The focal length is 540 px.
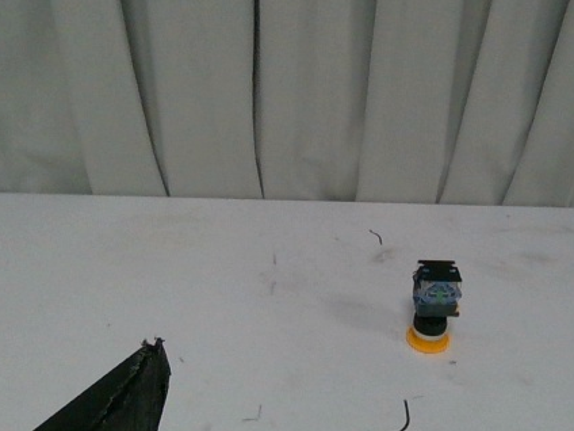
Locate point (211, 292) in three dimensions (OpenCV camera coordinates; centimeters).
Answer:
(-7.4, 7.6, 54.2)

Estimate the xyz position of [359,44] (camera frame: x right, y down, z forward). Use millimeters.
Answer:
(79, -185, 587)

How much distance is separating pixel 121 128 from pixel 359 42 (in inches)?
11.48

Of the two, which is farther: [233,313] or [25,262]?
[25,262]

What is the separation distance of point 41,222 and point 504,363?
541 millimetres

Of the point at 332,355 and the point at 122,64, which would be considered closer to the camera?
the point at 332,355

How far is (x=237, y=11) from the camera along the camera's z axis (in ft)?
1.874

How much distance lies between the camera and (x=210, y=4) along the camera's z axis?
56.8 cm

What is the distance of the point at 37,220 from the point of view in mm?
671

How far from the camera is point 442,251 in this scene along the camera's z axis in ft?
1.969

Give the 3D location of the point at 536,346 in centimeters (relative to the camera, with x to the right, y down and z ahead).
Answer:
(22.4, 11.7, 46.3)

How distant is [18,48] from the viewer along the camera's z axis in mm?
619

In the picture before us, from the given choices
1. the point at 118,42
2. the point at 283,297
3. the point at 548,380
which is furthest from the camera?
the point at 118,42

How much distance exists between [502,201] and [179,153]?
419 millimetres

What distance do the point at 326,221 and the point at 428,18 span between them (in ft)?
0.838

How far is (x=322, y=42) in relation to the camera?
1.925ft

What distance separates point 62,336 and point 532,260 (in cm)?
48.5

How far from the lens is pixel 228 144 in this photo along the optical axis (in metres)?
0.663

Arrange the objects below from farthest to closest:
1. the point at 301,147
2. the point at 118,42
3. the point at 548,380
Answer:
the point at 301,147, the point at 118,42, the point at 548,380

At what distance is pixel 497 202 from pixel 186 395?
0.473m

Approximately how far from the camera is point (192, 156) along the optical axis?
678 mm

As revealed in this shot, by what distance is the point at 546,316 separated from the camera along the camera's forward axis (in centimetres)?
50.1

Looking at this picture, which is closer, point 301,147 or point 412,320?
point 412,320
